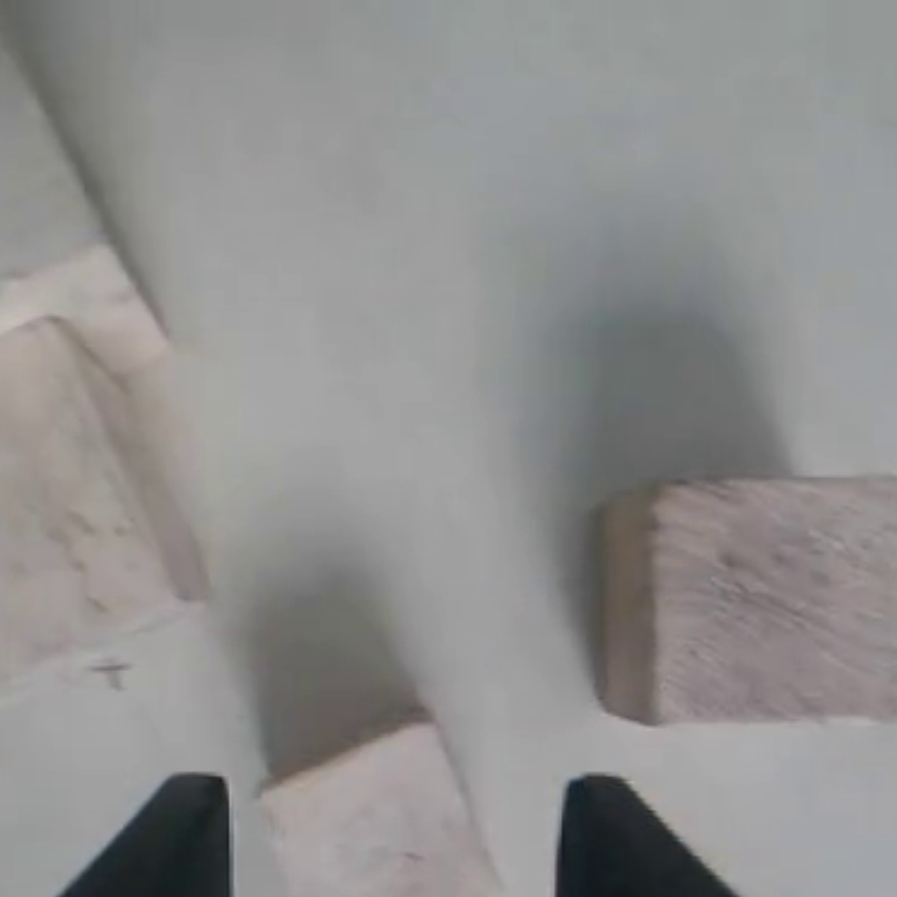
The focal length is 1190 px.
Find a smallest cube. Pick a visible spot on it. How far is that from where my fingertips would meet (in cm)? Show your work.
Where the fingertips would meet: at (384, 846), depth ~ 12.0 cm
Smallest cube: at (382, 835), depth ~ 23.6 cm
Ahead = object depth - fingertip depth = 23.6 - 12.0 = 11.6 cm
Right of the fingertips ~ -0.1 cm
Down from the fingertips ~ 2.8 cm
Straight-line distance = sqrt(ahead**2 + right**2 + down**2) = sqrt(11.6**2 + (-0.1)**2 + 2.8**2) = 11.9 cm
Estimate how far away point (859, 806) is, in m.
0.277
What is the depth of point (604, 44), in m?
0.288
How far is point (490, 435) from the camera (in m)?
0.283
